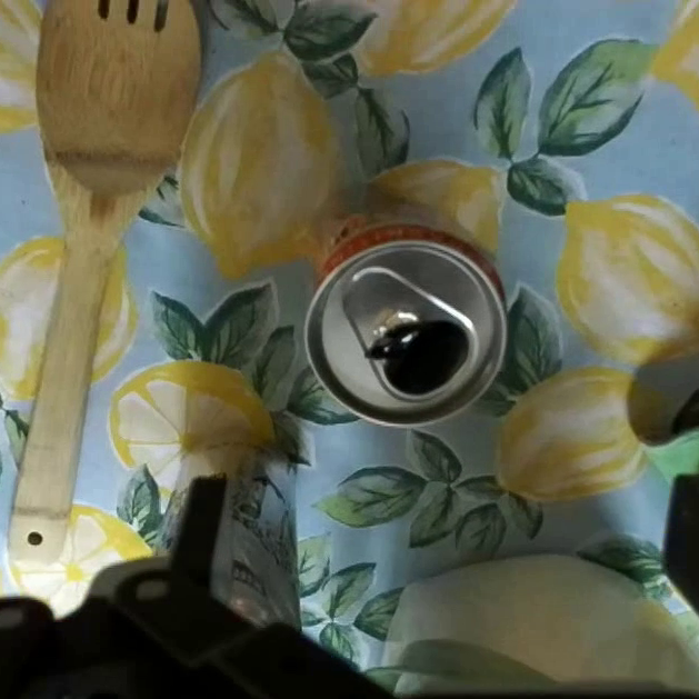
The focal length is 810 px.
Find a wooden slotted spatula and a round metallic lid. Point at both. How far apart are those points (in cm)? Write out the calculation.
Wooden slotted spatula: at (120, 46), depth ≈ 32.6 cm
Round metallic lid: at (411, 285), depth ≈ 21.8 cm
Gap across the image ≈ 15.1 cm
Depth gap = 32.6 − 21.8 = 10.8 cm
Distance = √(gap across the image² + depth gap²) = √(15.1² + 10.8²) = 18.6 cm
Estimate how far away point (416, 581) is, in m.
0.421
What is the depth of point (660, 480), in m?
0.402
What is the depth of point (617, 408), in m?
0.389
